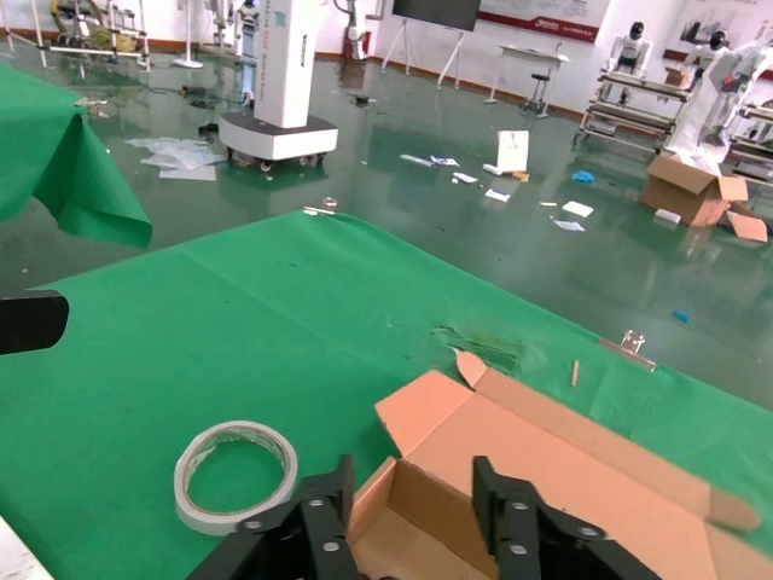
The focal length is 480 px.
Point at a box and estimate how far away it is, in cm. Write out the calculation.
Position in the image: (680, 187)
Edge pixels: (685, 222), (702, 168)
Span in the image = sqrt((702 - 685)**2 + (222 - 168)**2) = 57 px
True span ~ 40.8 cm
Distance from the camera = focal length * true span / span in the image = 480 * 40.8 / 57 = 343.6 cm
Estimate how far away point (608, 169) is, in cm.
487.8
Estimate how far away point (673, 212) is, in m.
3.683
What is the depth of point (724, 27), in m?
5.961
